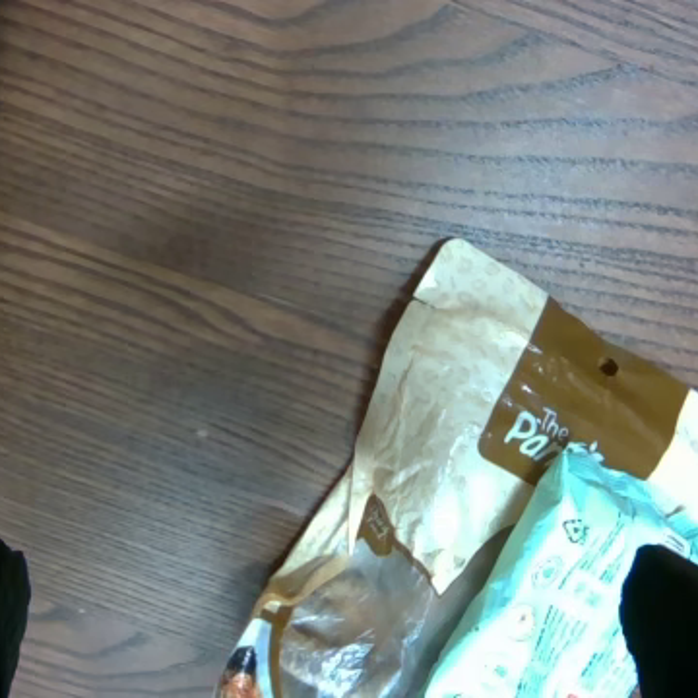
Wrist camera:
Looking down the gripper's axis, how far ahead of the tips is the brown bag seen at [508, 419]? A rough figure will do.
about 5 in

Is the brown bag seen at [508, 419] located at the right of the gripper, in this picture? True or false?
true

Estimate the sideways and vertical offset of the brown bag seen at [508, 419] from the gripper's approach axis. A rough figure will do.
3 in right, 2 in down

